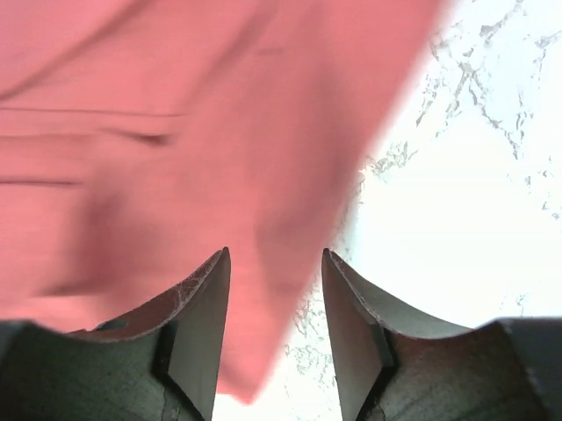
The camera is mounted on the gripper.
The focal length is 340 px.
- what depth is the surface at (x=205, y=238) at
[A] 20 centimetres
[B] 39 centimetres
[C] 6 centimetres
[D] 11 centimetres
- A
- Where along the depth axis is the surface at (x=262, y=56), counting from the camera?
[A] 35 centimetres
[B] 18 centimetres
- B
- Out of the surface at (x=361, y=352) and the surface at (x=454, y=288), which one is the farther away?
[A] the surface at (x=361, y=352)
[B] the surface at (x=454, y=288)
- B
